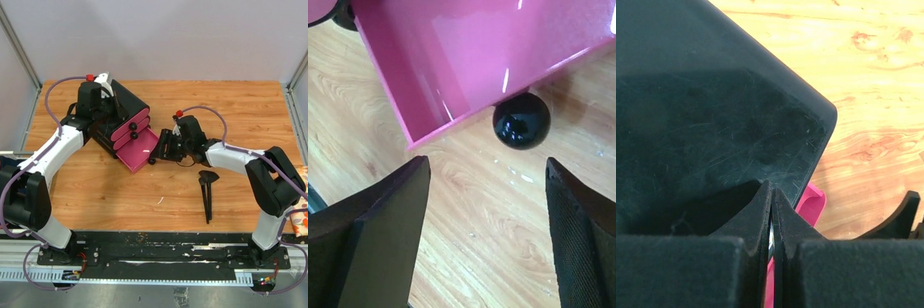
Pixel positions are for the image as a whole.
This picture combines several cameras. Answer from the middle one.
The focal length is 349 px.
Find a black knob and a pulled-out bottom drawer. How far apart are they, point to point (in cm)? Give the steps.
Black knob: pixel (521, 120), depth ≈ 17.5 cm
Pulled-out bottom drawer: pixel (498, 16), depth ≈ 19.9 cm
Gap in the image plane ≈ 6.0 cm
Depth gap = 19.9 - 17.5 = 2.4 cm
Total distance = √(gap in the image plane² + depth gap²) = √(6.0² + 2.4²) = 6.5 cm
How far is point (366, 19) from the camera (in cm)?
23.3
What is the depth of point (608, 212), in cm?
8.7
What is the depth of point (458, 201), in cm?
27.1
